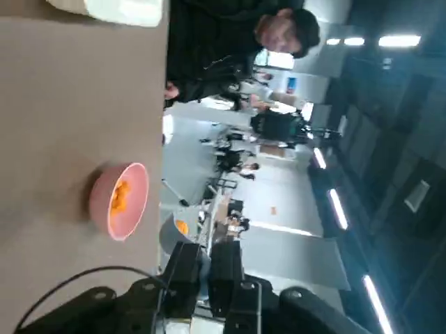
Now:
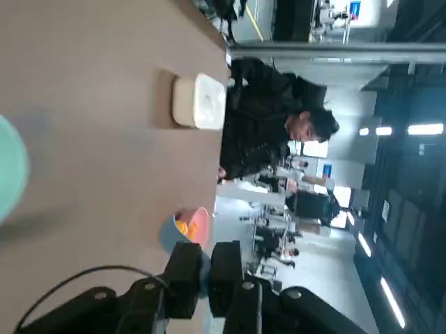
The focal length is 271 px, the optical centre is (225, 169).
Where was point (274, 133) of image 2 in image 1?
[241, 41]
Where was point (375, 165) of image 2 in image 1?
[339, 78]
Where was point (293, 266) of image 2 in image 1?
[252, 179]
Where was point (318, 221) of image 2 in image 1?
[284, 144]
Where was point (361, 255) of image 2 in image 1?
[315, 166]
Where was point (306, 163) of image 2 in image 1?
[271, 75]
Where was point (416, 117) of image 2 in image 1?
[390, 27]
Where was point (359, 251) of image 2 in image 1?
[314, 163]
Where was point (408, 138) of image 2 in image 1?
[377, 50]
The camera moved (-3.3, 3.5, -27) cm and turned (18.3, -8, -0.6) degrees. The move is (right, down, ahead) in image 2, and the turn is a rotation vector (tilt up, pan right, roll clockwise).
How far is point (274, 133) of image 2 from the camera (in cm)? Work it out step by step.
Same point in image 1: (241, 41)
Lens distortion: small
Without the rotation = (241, 41) rotated by (-18.3, 8, 0.6) degrees = (277, 135)
Parallax in x = 277 - 274 = 3 px, too small to triangulate
Depth ~ 162.3 cm
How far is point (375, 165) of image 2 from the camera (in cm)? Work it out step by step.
Same point in image 1: (339, 78)
Lens distortion: small
Without the rotation = (339, 78) rotated by (-18.3, 8, 0.6) degrees = (380, 166)
Parallax in x = 380 - 375 = 5 px, too small to triangulate
Depth ~ 757.8 cm
